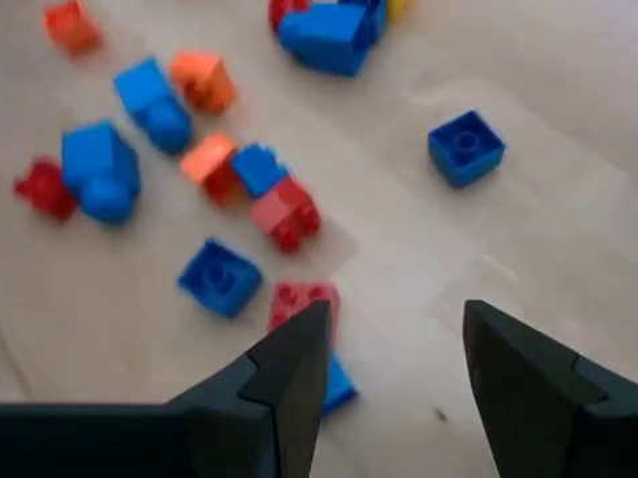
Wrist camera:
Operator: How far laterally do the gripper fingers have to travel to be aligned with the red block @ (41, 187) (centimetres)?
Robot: 20.7 cm to the left.
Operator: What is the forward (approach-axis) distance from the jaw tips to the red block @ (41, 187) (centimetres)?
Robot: Roughly 16.5 cm.
